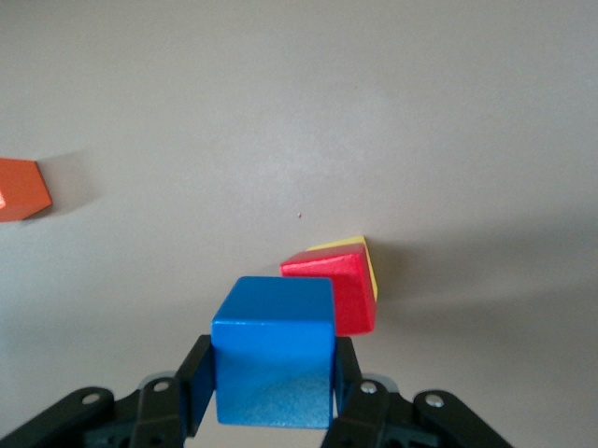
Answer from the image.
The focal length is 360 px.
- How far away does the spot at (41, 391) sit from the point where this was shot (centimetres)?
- ~38.7 centimetres
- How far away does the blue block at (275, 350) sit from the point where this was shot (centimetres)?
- ~14.3 centimetres
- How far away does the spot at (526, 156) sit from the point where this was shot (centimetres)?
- ~26.9 centimetres
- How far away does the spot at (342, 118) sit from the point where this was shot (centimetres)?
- ~29.7 centimetres
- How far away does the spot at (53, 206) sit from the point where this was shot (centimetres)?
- ~36.6 centimetres
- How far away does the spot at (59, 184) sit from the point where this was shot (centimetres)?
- ~36.2 centimetres
